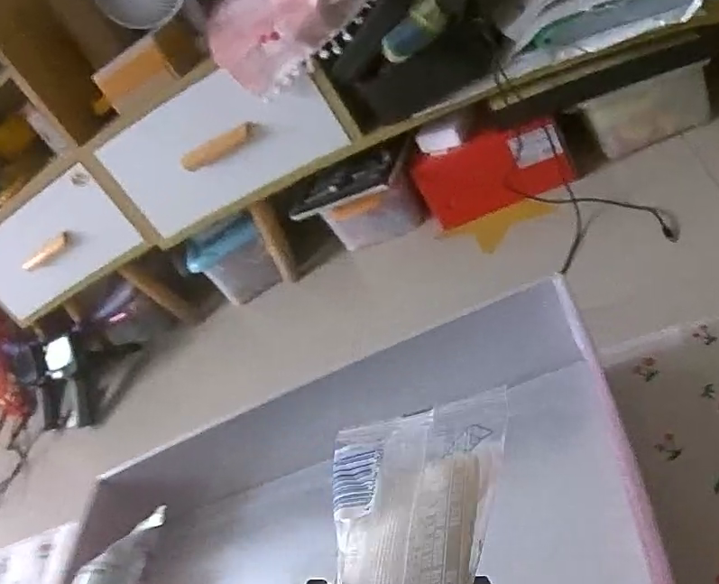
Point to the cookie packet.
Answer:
[109, 569]

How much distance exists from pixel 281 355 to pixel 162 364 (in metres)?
0.31

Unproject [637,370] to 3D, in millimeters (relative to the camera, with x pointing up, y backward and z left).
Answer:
(-30, -263, -116)

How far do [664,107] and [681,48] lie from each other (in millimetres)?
105

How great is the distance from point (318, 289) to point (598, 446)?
902mm

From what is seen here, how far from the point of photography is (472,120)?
0.98 metres

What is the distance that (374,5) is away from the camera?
84.9cm

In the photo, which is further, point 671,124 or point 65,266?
point 65,266

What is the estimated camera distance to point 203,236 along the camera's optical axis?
118.5 centimetres

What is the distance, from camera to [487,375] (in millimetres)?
278

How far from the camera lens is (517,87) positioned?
2.940 ft

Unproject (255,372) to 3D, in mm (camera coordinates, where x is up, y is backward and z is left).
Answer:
(-123, -1045, 163)

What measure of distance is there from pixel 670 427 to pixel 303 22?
2.566 ft

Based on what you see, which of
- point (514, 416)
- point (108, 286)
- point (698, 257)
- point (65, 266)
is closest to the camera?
point (514, 416)

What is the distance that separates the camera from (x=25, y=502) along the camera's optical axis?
3.741 feet

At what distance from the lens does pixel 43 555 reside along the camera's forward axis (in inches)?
14.91

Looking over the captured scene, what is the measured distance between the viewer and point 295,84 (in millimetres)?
927

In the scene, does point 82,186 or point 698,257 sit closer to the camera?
point 698,257
